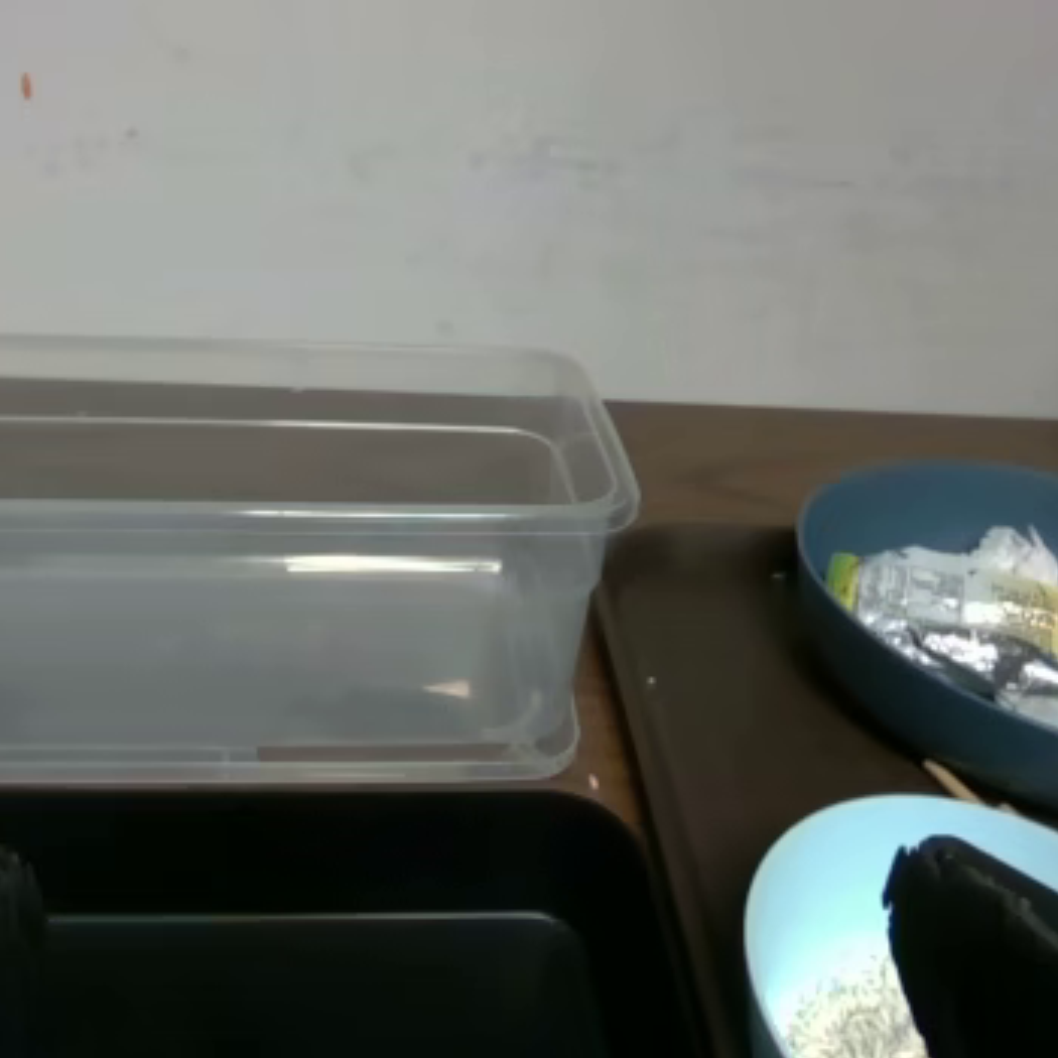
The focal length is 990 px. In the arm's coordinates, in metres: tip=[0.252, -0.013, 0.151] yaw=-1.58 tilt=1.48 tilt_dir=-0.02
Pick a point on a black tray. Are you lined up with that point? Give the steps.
Black tray: at (315, 938)
Spot straight below the gripper: below the picture
Offset right in the picture ~ -0.027 m
Offset up in the picture ~ 0.114 m
Picture right, in the arm's axes = (cos(yaw), sin(yaw)) = (cos(-1.58), sin(-1.58)) = (-0.009, -1.000)
Picture up, in the arm's axes = (-sin(yaw), cos(yaw)) = (1.000, -0.009)
Move = offset right * picture right + offset up * picture up = -0.027 * (-0.009, -1.000) + 0.114 * (1.000, -0.009) = (0.114, 0.026) m
Goal = tip + move = (0.252, -0.013) + (0.114, 0.026) = (0.366, 0.013) m
Distance to move = sqrt(0.114**2 + 0.026**2) = 0.117 m
Lined up (within 0.02 m)? 0.117 >= 0.02, so no
